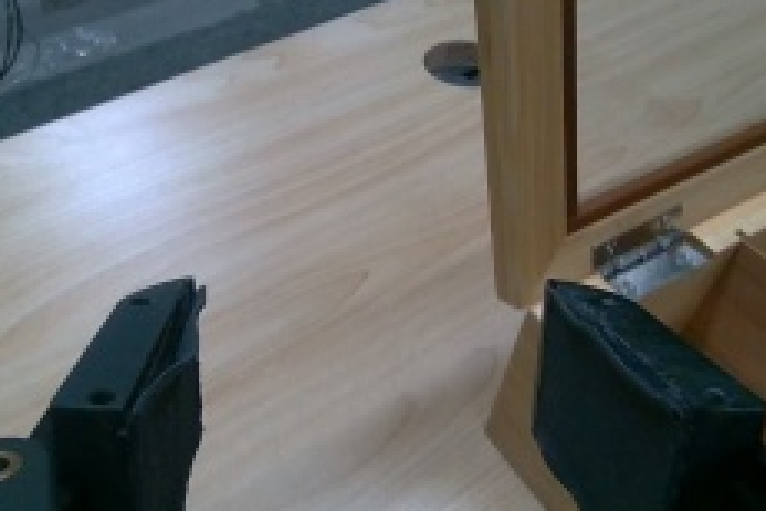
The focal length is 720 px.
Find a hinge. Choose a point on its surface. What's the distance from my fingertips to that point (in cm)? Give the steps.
Where the fingertips would meet: at (369, 343), depth ≈ 11.4 cm
Hinge: at (651, 253), depth ≈ 22.6 cm
Forward = object depth - fingertip depth = 22.6 - 11.4 = 11.2 cm
Right of the fingertips ≈ 9.8 cm
Down from the fingertips ≈ -2.1 cm
Straight-line distance = sqrt(forward^2 + right^2 + down^2) = sqrt(11.2^2 + 9.8^2 + (-2.1)^2) = 15.0 cm
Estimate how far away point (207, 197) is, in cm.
35.3
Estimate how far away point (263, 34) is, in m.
1.676
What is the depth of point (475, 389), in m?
0.280
